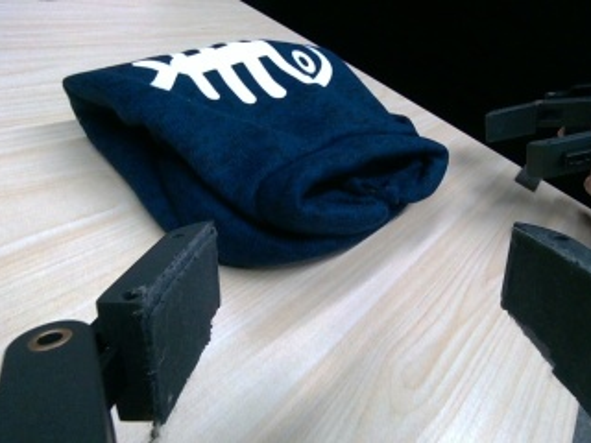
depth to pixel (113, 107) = 198mm.
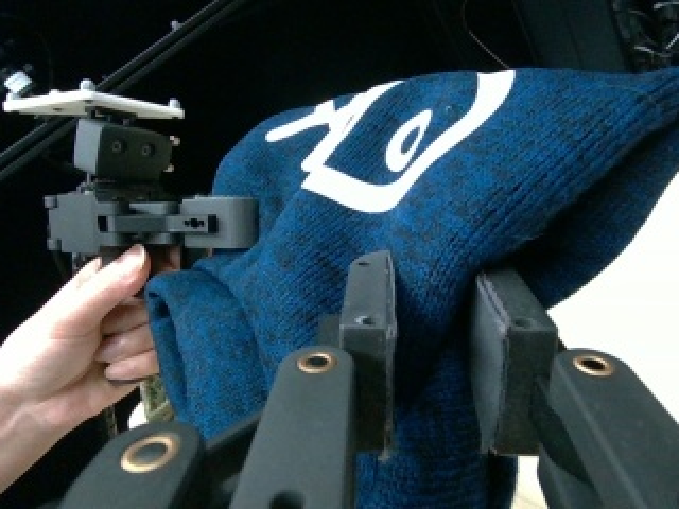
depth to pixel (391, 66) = 1374mm.
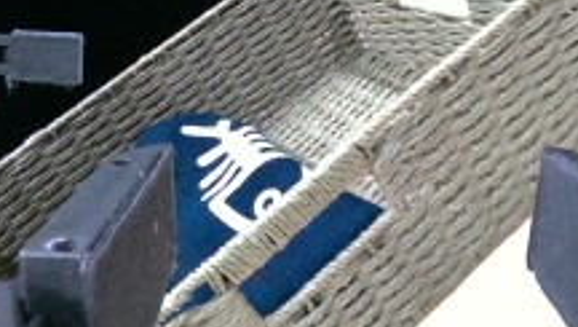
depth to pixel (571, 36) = 305mm.
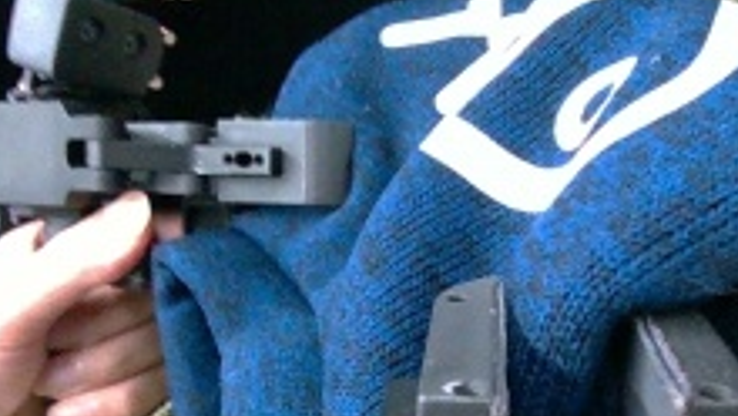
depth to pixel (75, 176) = 224mm.
